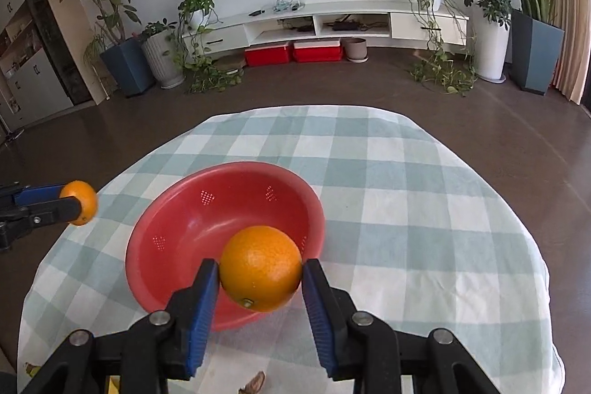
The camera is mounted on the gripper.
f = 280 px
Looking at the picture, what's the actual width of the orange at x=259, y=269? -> 3.6 centimetres
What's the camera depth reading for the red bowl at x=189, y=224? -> 32.1 centimetres
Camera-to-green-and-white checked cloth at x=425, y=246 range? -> 24.7 centimetres
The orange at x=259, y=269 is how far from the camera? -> 11.1 centimetres
